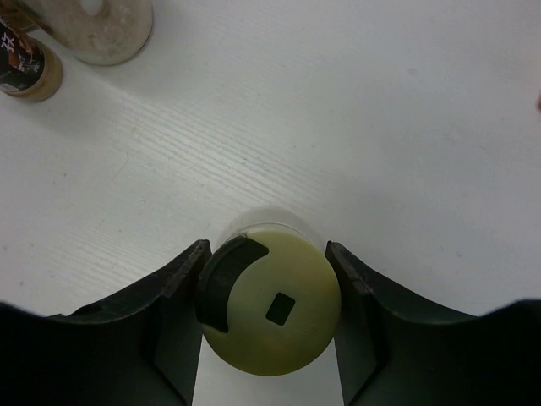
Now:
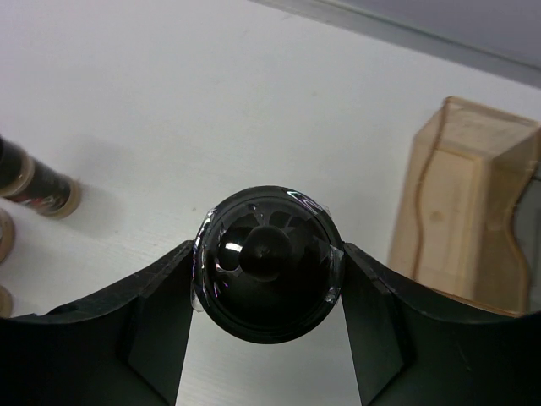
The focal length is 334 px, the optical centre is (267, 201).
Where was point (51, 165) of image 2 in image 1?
out of view
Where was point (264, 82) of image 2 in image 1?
out of view
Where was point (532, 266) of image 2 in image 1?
out of view
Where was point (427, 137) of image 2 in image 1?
out of view
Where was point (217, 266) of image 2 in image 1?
moved
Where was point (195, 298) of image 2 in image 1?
on the gripper
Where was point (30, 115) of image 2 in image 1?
out of view
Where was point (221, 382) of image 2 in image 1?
[314, 197]
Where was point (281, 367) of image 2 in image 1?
[389, 190]
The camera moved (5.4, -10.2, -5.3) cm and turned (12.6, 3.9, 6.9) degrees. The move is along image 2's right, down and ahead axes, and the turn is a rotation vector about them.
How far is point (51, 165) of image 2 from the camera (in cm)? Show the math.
Same point in image 1: out of view, so can't triangulate
Depth: about 30.2 cm
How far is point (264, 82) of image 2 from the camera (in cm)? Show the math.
Same point in image 1: out of view, so can't triangulate
Depth: about 33.8 cm
